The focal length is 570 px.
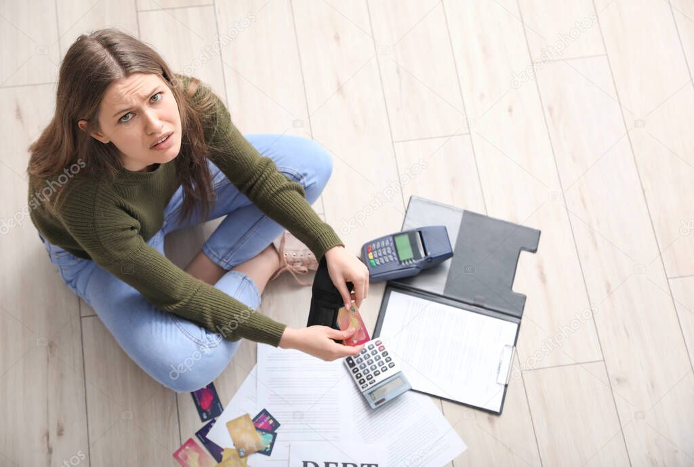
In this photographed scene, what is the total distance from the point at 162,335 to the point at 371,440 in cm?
52

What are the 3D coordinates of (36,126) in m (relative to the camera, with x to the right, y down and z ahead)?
(-0.79, -0.27, 1.45)

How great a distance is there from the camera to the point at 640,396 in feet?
4.44

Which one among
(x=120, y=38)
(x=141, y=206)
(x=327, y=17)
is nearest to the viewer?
(x=120, y=38)

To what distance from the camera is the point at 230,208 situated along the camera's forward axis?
50.6 inches

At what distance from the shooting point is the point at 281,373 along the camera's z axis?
1323mm

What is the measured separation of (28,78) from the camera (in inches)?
58.2

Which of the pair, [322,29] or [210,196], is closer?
[210,196]

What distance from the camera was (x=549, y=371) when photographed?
136cm

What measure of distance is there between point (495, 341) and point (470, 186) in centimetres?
40

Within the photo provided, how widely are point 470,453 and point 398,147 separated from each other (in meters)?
0.76

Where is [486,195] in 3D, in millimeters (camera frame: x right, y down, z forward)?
(357, -97, 1465)

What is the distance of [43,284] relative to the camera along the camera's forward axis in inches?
53.9

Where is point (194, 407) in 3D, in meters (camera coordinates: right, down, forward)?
(-0.35, 0.40, 1.31)

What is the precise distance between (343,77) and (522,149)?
51cm

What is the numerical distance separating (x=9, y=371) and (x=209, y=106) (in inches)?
32.1

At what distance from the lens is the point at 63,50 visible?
58.9 inches

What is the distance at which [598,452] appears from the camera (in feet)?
4.33

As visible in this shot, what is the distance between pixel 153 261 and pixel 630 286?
1.13 metres

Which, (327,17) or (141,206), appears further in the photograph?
(327,17)

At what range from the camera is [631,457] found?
4.33 ft

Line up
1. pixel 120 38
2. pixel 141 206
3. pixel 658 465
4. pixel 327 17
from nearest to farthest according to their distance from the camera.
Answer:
pixel 120 38
pixel 141 206
pixel 658 465
pixel 327 17

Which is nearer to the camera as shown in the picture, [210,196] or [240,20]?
[210,196]
